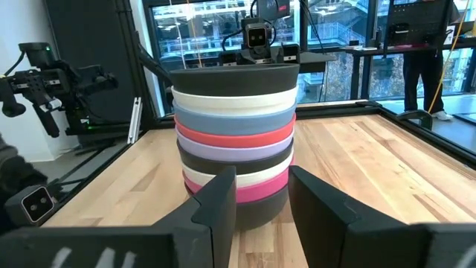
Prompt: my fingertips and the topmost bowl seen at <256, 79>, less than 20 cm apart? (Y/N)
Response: Y

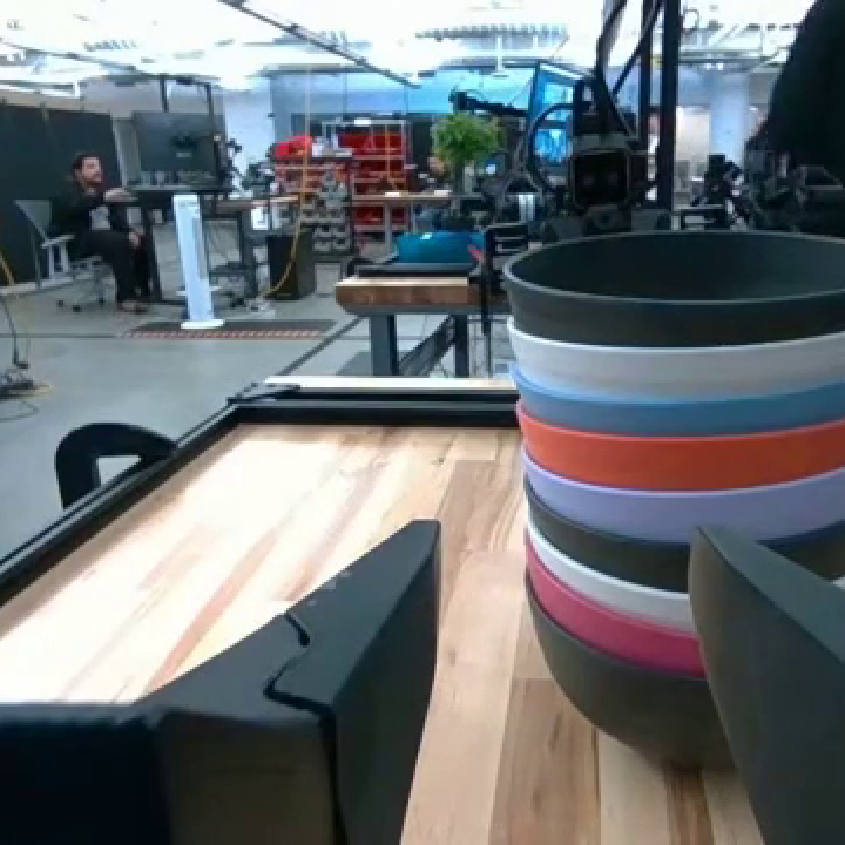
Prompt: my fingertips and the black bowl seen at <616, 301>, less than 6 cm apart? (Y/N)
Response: N

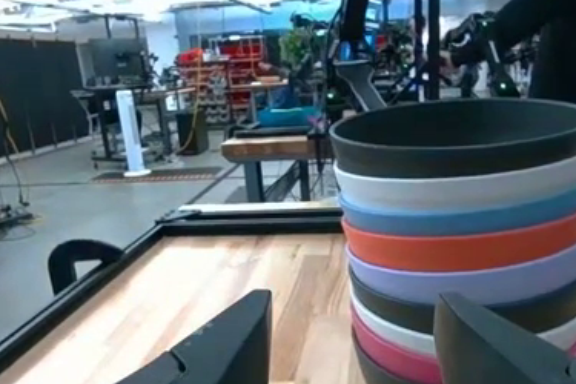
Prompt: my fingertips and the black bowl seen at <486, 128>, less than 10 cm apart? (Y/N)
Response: N

